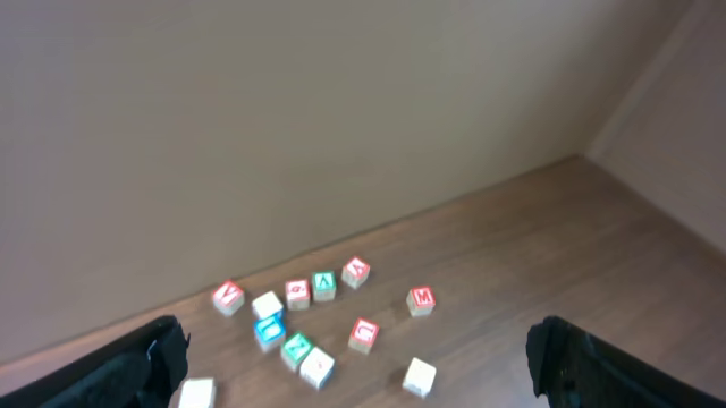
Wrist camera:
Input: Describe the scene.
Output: Small cubes in red, white, blue and green are scattered on a brown wood-look surface, and several have letters on them. A plain greyish wall rises behind them, with a corner at the right. Black gripper fingers reach in from the lower left and lower right.
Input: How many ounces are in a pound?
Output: There are 16 ounces in a pound.
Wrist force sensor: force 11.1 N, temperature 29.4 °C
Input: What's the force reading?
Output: 11.1 N
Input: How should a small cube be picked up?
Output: Grip opposite sides gently
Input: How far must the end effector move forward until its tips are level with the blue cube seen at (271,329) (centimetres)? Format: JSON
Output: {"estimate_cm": 28.1}
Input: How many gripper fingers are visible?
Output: Two
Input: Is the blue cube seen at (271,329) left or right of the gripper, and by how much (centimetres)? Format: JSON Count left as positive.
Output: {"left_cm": 11.7}
